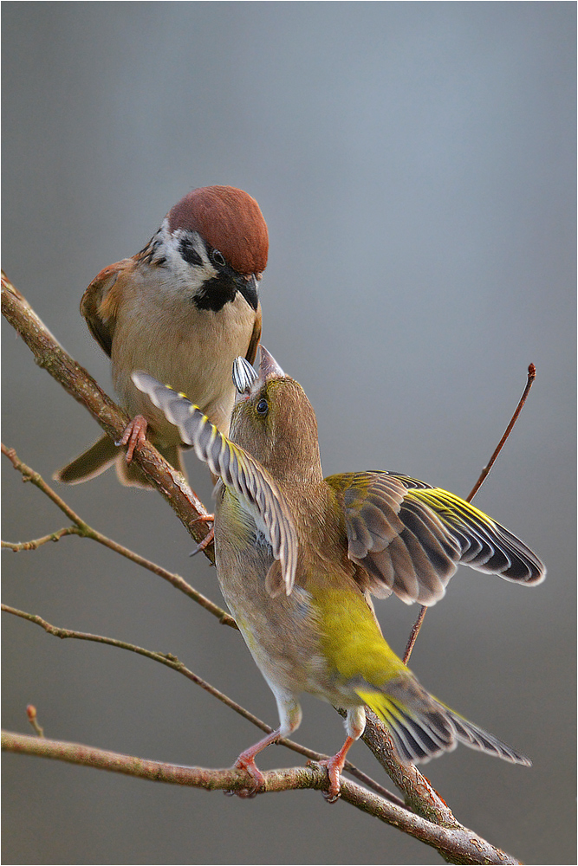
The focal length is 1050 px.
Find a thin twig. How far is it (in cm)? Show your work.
Pixel: (473, 494)
Opposite edges: (403, 660), (533, 366)
Size in the image = √((533 − 403)² + (660 − 366)²) = 321 px
True size ≈ 7.6 cm
Depth = focal length × true size ÷ size in the image = 1050 × 7.6 ÷ 321 = 24.9 cm
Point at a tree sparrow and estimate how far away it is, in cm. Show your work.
Pixel: (177, 321)
Opposite edges: (86, 480), (234, 189)
Size in the image = √((234 − 86)² + (480 − 189)²) = 326 px
True size ≈ 9.8 cm
Depth = focal length × true size ÷ size in the image = 1050 × 9.8 ÷ 326 = 31.6 cm
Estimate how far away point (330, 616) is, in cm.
21.4
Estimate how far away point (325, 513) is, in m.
0.23
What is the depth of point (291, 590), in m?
0.21
